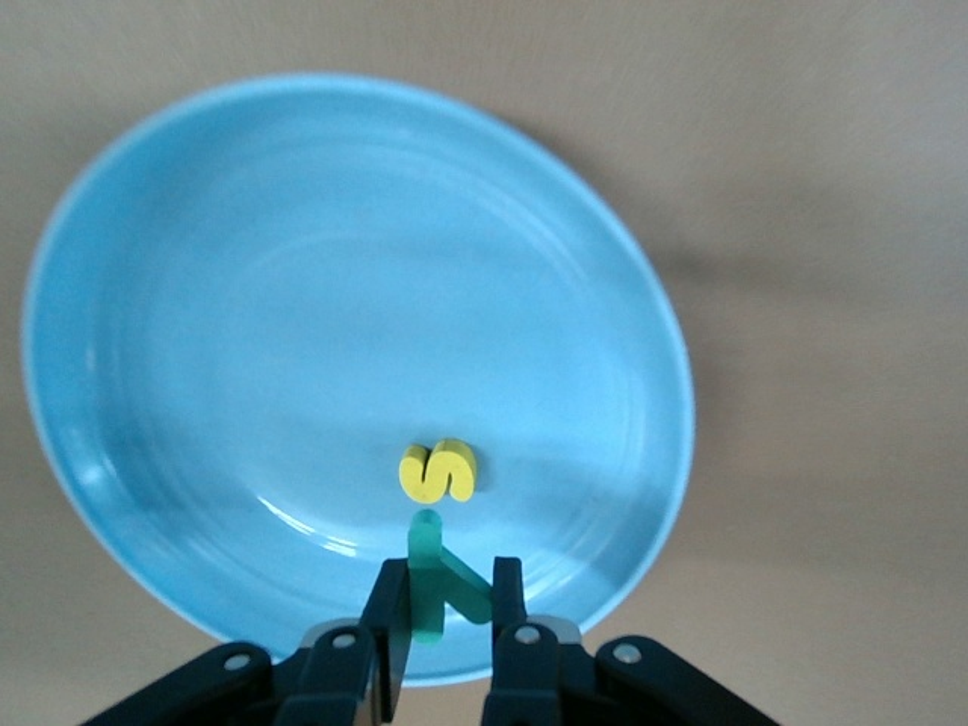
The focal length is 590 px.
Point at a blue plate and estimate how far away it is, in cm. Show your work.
Pixel: (303, 303)
Endpoints: (26, 390), (680, 332)
Apparent size = sqrt((680 - 26)^2 + (390 - 332)^2) = 657 px
Physical size: about 19.0 cm
Distance from the camera = focal length * physical size / apparent size = 590 * 19.0 / 657 = 17.1 cm
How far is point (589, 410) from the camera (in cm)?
18.0
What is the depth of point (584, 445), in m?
0.185
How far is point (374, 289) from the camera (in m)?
0.174
